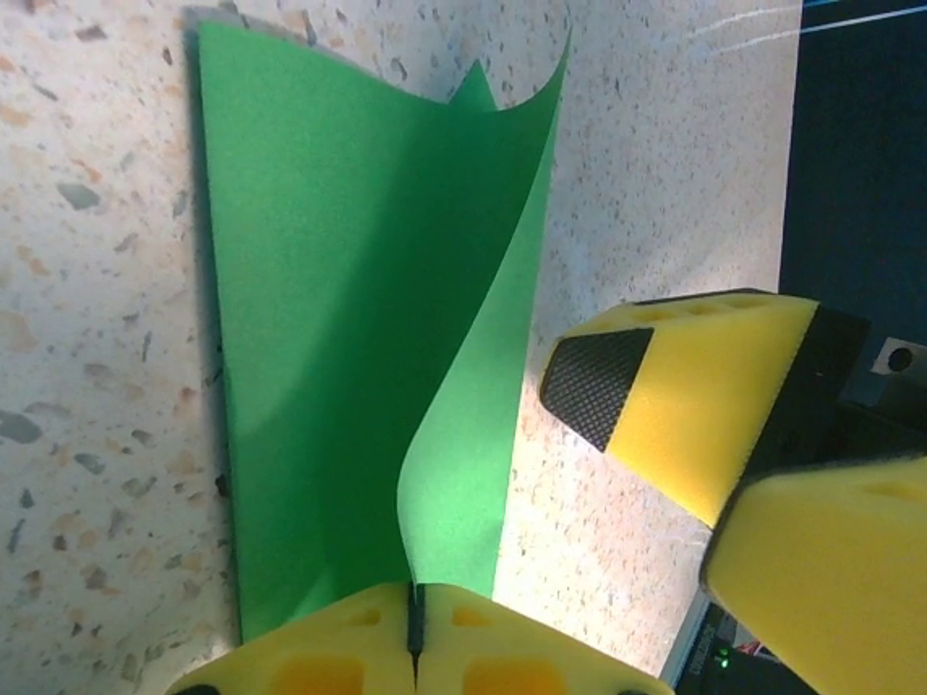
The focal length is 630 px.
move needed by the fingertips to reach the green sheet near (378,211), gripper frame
Left: 0.7 centimetres, up: 5.2 centimetres, forward: 3.7 centimetres

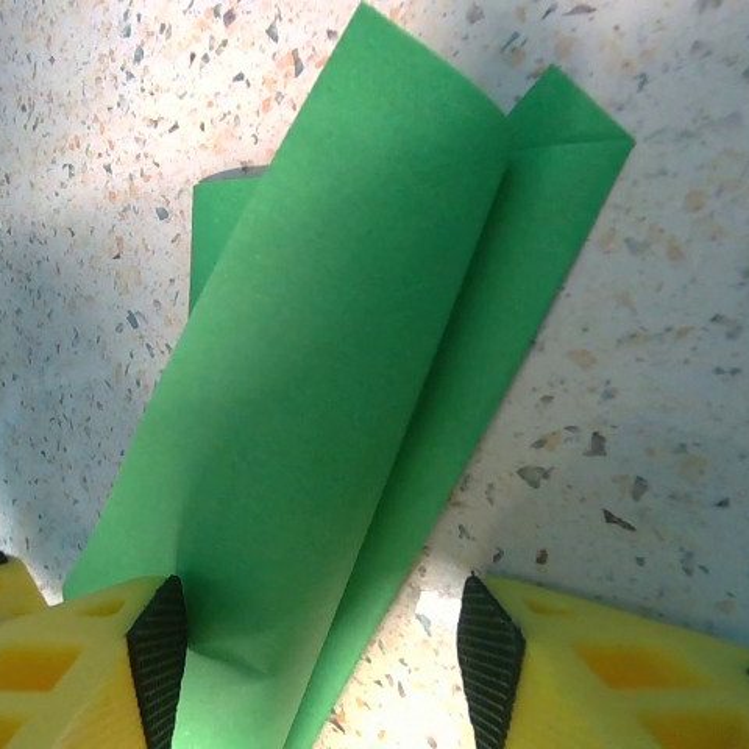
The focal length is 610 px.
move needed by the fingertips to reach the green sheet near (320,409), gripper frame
Left: 0.1 centimetres, up: 3.0 centimetres, forward: 0.8 centimetres

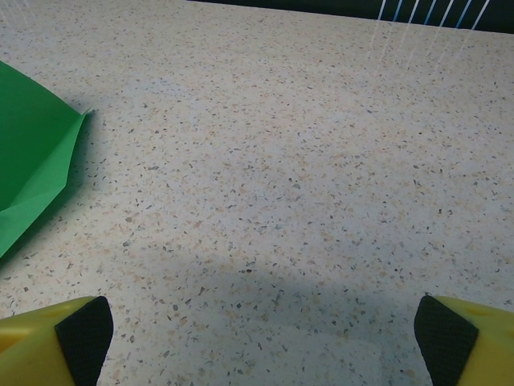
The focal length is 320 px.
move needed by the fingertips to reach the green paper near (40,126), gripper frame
Left: 15.6 centimetres, up: 1.9 centimetres, forward: 15.0 centimetres

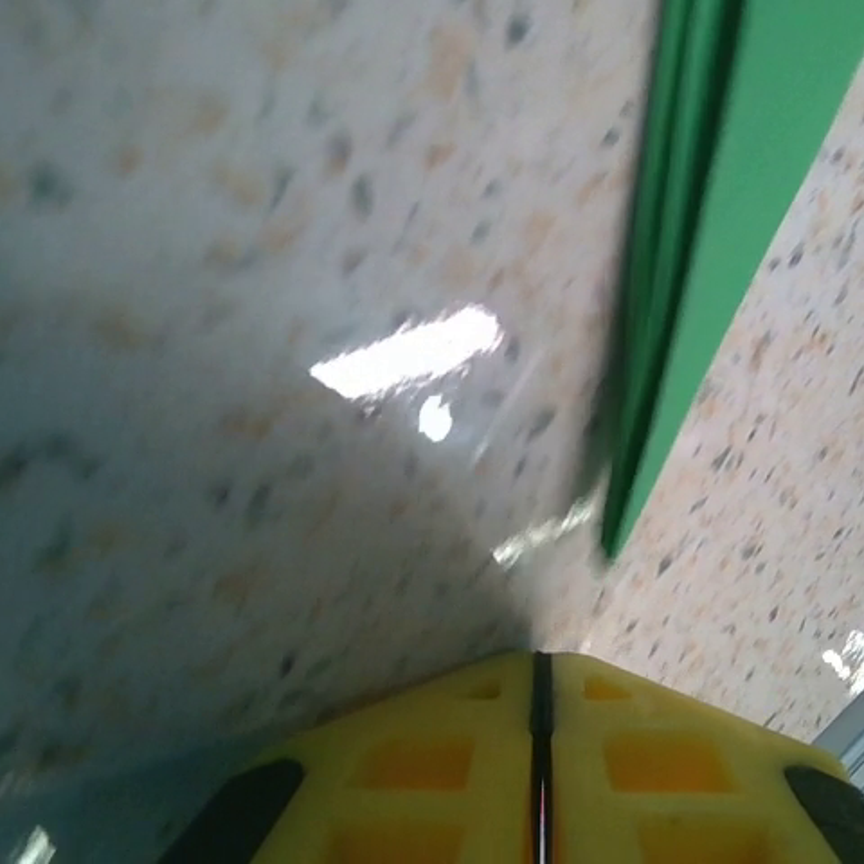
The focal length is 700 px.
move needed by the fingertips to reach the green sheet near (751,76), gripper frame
Right: 2.1 centimetres, up: 7.3 centimetres, forward: 1.5 centimetres

